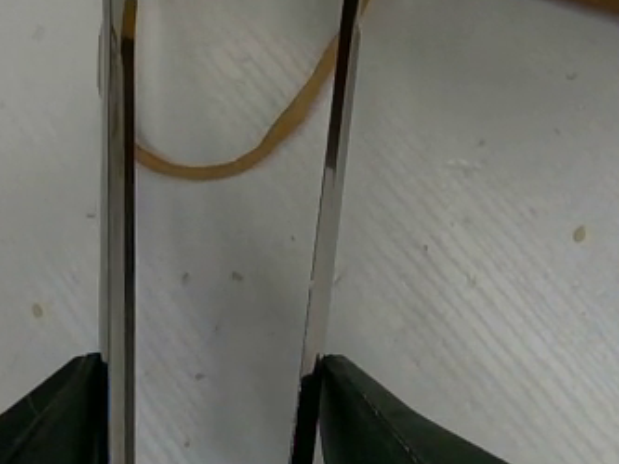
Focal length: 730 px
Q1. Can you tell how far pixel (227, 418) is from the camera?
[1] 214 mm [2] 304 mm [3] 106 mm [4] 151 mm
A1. [1]

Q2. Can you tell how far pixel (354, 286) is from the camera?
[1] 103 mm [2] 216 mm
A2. [2]

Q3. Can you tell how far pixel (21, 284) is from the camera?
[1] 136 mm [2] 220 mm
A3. [2]

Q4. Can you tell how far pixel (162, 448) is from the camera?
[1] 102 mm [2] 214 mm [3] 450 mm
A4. [2]

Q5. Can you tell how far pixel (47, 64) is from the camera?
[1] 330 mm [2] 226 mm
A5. [2]

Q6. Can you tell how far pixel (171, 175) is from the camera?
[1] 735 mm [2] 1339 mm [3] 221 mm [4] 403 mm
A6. [3]

